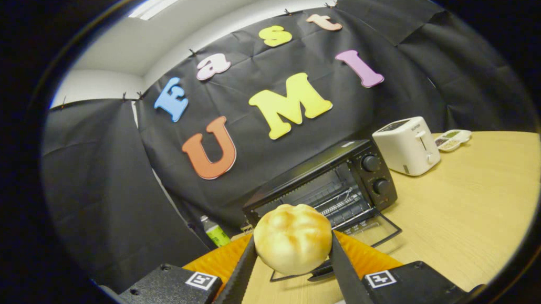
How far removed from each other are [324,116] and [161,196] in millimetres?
1052

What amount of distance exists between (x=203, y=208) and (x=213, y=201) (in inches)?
3.48

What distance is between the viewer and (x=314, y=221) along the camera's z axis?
117 mm

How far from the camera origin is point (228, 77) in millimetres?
903

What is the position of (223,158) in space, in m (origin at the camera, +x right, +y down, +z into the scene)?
(-0.240, 0.033, 0.837)

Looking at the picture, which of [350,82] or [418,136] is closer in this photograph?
[418,136]

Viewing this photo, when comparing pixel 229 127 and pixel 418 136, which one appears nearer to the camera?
pixel 418 136

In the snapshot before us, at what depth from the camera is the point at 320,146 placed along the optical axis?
749 mm

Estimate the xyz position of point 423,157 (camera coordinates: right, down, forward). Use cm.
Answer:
(40.6, 0.5, 31.5)

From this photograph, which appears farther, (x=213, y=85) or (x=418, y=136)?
(x=213, y=85)

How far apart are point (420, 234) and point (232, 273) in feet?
1.048

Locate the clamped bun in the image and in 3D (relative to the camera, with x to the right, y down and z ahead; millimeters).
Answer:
(292, 239), at (14, 70, 103)

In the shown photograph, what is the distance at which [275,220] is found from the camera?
0.397 ft

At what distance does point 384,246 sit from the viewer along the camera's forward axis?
0.214 metres

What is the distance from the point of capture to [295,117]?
2.614ft

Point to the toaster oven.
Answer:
(328, 186)

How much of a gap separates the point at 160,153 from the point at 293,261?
43.21 inches

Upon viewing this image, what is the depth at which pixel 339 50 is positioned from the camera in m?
0.787

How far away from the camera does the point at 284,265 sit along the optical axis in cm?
9.2
